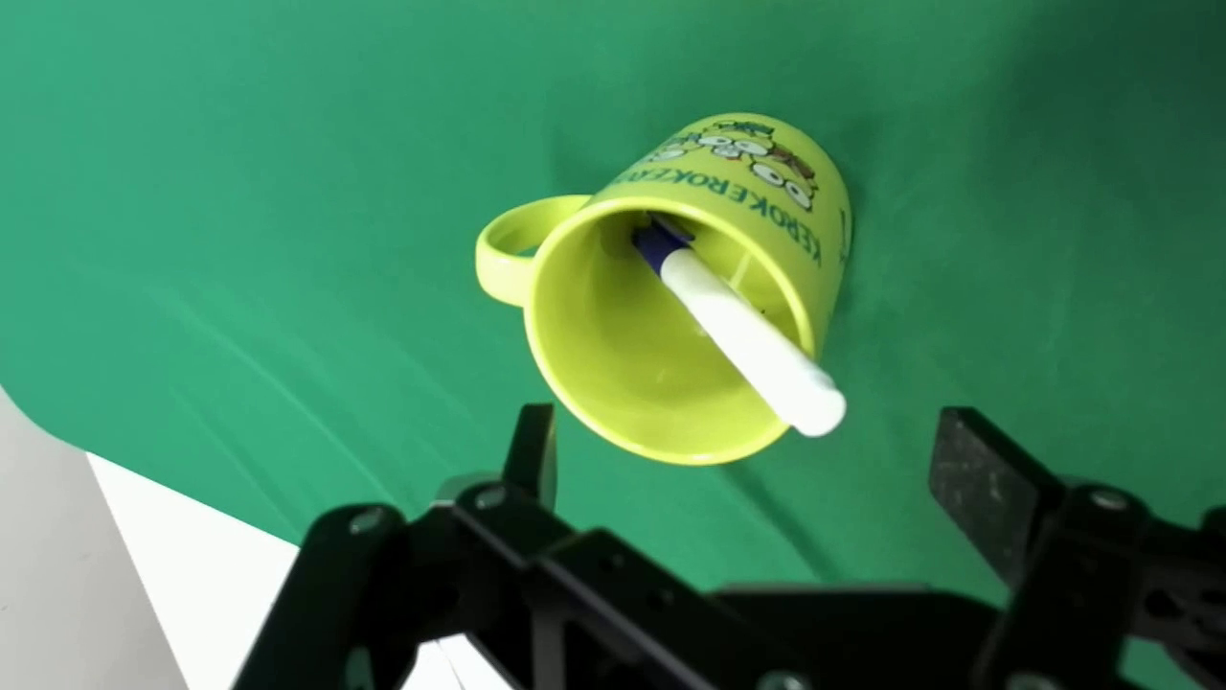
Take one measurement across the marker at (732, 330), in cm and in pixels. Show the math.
True span ≈ 1.4 cm
Opposite edges: (717, 346), (754, 309)
Span in pixels = √((754 − 717)² + (346 − 309)²) = 52 px
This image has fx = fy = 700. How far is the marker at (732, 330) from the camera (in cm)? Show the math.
Distance from the camera = focal length × true span ÷ span in pixels = 700 × 1.4 ÷ 52 = 18.8 cm
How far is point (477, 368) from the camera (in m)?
0.369
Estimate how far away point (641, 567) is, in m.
0.091
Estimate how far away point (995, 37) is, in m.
0.212
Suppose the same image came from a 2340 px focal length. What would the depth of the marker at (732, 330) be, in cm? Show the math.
Distance from the camera = focal length × true span ÷ span in pixels = 2340 × 1.4 ÷ 52 = 63.0 cm
